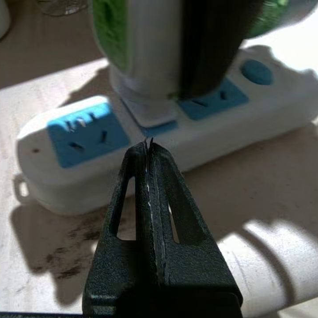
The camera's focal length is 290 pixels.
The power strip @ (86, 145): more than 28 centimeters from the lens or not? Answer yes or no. no
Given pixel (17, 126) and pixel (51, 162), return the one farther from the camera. Pixel (17, 126) is further.
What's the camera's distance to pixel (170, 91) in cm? Close to 11.7 centimeters.
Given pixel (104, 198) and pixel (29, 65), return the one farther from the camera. pixel (29, 65)
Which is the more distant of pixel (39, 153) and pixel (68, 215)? Pixel (68, 215) is farther.
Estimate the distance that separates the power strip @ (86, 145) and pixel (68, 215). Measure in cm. They're about 5.0 centimeters apart.
